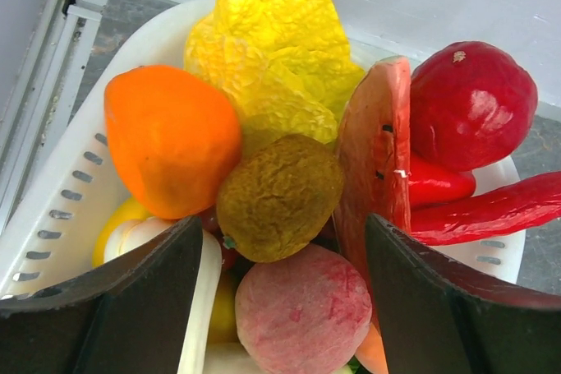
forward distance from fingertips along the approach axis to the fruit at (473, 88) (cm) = 6.8
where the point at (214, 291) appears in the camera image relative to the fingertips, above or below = below
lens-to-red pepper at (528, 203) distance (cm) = 21.8
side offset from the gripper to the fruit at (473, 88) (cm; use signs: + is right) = 9.7
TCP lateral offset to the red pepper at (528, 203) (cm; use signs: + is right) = 15.2
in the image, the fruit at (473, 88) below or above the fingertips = above
